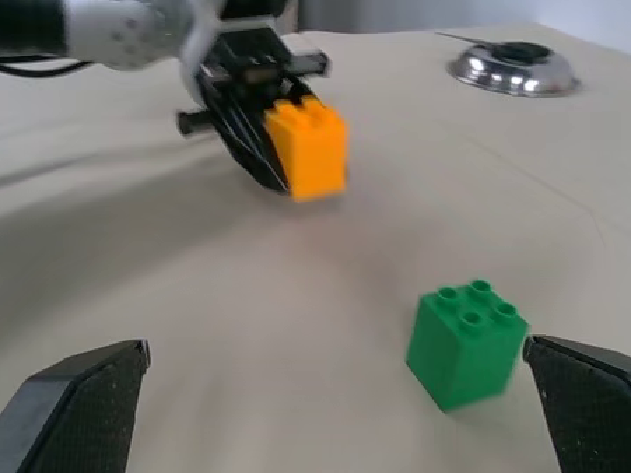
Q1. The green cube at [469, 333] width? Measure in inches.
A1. 2.1 inches.

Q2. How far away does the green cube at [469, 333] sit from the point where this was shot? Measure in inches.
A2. 8.0 inches.

